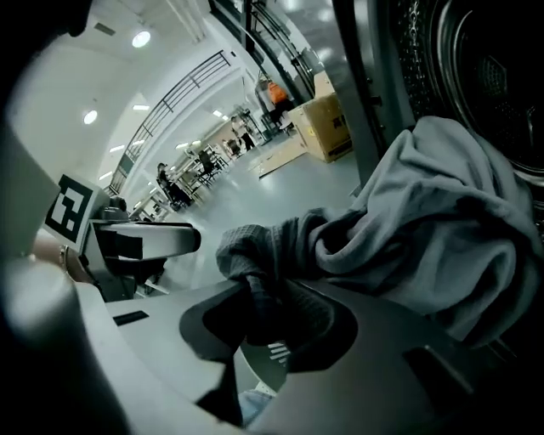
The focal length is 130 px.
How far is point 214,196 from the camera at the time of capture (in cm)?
222.8

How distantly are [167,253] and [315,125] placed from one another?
3.376 feet

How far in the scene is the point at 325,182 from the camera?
2.652 feet

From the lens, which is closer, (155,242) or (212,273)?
(155,242)

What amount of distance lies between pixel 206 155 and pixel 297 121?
13.276ft

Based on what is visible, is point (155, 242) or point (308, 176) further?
point (308, 176)

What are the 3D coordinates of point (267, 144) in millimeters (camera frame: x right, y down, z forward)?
(-122, -1880, 3133)

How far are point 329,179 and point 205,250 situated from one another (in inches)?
46.13

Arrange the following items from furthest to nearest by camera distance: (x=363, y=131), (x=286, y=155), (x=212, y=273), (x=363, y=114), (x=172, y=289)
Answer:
(x=286, y=155) → (x=172, y=289) → (x=212, y=273) → (x=363, y=131) → (x=363, y=114)

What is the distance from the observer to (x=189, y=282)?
86.4cm

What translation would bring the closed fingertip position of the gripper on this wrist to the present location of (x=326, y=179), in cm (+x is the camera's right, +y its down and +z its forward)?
(38.1, -29.5, 71.4)

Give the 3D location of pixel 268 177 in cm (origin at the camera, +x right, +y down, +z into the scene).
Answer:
(-4.2, -41.5, 139.7)

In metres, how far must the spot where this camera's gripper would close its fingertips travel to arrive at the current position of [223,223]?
1.228

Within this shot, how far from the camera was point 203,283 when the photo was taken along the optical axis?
30.38 inches

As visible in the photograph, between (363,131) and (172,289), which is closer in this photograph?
(363,131)

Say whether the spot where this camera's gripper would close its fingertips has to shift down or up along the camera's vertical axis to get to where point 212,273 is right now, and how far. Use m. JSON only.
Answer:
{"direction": "down", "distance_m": 0.350}

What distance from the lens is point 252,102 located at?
3373 mm

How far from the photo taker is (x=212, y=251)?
99.6 centimetres

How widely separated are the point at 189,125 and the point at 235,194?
4.536 metres

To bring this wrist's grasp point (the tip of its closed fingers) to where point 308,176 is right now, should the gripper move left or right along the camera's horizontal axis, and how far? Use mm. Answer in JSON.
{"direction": "right", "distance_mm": 300}

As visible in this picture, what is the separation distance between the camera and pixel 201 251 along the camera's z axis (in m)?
1.086

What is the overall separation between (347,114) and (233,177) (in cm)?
247.0

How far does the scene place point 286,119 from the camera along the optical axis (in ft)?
9.490

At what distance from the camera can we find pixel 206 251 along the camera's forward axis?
1.036 m

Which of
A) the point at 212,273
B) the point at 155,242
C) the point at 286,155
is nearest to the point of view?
the point at 155,242

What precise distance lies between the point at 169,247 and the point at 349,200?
717 millimetres

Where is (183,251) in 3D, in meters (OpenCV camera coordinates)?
(-0.076, 0.032, 0.095)
